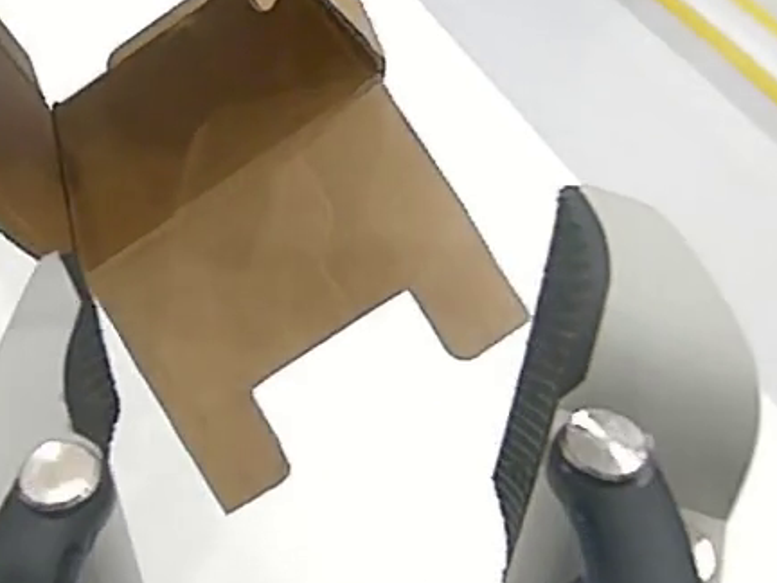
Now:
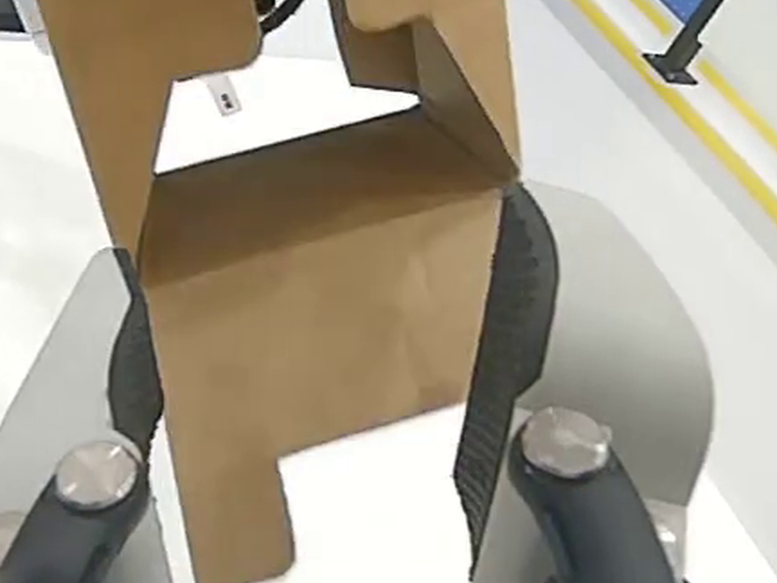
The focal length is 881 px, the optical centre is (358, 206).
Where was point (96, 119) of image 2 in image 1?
moved
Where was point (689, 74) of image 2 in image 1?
out of view
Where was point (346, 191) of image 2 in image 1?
moved
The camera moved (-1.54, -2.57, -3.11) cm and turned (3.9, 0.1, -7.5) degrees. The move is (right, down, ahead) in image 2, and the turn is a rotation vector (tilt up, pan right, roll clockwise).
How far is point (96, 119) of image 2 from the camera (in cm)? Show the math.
Match in image 1: it moved, so can't triangulate
Depth ≈ 15.6 cm
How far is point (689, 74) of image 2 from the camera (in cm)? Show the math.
Match in image 1: out of view, so can't triangulate
Depth ≈ 203.9 cm
